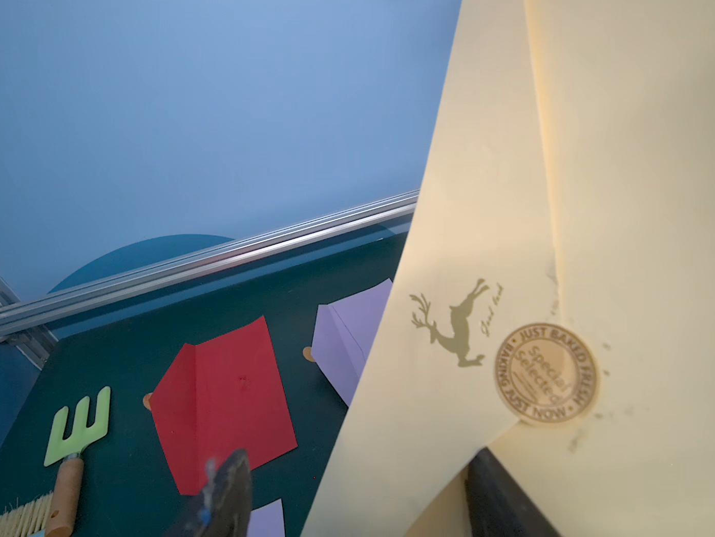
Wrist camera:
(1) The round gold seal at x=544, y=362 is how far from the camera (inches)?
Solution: Around 3.9 in.
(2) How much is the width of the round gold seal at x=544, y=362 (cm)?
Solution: About 2.8 cm across.
